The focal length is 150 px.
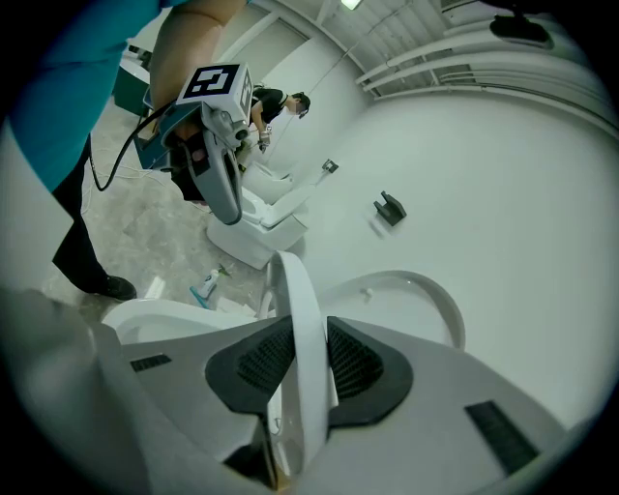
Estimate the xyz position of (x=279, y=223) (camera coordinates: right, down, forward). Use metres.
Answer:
(-0.222, -0.154, 0.995)

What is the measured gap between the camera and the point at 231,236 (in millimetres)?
1046

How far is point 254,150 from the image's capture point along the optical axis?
2.215 meters

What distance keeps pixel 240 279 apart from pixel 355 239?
0.899m

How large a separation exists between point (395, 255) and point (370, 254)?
131 mm

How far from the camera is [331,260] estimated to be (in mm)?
931

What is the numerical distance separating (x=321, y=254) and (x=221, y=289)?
742mm

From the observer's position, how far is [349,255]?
0.839 m

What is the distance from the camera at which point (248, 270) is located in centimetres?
118.1

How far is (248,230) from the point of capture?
98.6 cm

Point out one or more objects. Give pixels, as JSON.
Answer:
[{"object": "seat", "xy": [296, 318]}]

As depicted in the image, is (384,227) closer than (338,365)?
No

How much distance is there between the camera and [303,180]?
7.441ft

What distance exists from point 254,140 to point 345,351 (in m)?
2.913

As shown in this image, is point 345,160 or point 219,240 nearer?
point 219,240

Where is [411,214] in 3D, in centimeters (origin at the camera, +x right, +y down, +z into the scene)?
(51.4, -16.2, 64.9)

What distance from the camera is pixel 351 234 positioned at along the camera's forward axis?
90.8 centimetres

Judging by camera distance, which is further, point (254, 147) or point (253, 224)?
point (254, 147)
